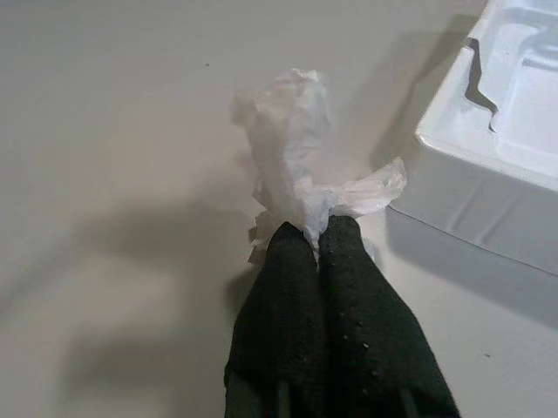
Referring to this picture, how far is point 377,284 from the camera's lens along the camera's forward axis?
0.065 meters

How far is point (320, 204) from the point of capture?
86mm

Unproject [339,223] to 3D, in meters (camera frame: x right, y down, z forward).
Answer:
(0.013, 0.003, 0.083)

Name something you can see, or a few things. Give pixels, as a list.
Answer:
- crumpled tissue [292,131]

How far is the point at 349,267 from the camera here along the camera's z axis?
6.8cm

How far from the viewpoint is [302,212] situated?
85 millimetres

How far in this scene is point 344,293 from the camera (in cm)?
6.3

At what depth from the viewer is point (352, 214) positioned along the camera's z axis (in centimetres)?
9.4

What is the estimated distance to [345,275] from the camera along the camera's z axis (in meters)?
0.066

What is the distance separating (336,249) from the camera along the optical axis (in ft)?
0.241
